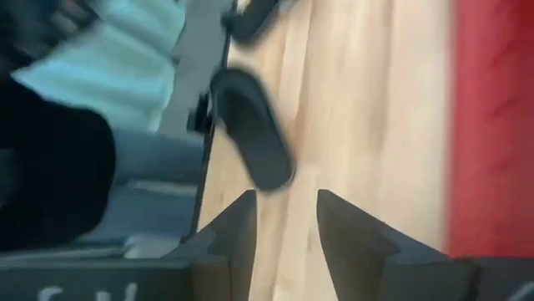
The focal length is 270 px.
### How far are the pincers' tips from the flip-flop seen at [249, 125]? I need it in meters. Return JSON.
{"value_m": 0.376}

